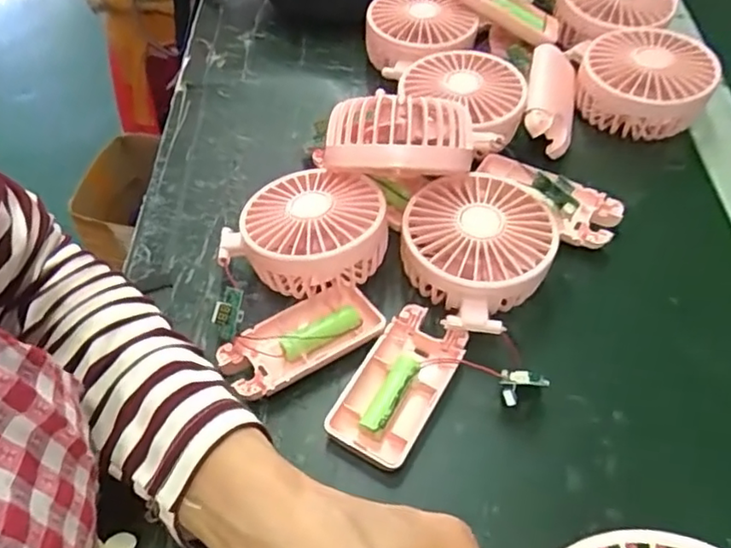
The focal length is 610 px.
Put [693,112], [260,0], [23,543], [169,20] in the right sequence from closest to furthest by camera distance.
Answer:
[23,543] → [693,112] → [260,0] → [169,20]

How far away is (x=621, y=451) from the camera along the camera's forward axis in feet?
1.086

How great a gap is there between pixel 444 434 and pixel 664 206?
227mm

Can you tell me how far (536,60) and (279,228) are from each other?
0.245 metres

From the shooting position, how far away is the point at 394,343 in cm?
36.0

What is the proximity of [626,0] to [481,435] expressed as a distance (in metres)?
0.378

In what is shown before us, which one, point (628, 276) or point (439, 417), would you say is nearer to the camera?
point (439, 417)

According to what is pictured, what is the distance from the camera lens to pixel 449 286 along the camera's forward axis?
13.78 inches

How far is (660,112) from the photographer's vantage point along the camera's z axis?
1.459 ft

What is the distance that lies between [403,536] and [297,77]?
40.2 centimetres

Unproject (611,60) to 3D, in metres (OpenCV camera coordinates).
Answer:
(0.175, -0.155, 0.471)

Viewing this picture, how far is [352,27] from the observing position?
0.571 meters

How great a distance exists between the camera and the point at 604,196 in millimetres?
423

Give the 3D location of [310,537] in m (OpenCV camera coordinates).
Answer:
(-0.020, 0.093, 0.212)

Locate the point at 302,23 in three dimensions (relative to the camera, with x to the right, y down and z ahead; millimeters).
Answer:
(-61, -232, 565)

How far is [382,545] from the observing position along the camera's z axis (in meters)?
0.216

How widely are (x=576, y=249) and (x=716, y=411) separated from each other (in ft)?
0.394

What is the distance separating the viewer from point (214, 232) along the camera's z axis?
416mm

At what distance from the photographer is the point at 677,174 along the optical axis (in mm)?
454

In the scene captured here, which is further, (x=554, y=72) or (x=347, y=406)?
(x=554, y=72)

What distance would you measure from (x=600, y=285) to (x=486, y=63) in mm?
180

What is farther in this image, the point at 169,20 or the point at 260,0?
the point at 169,20

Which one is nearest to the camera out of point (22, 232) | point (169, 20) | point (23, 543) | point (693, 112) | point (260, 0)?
point (23, 543)
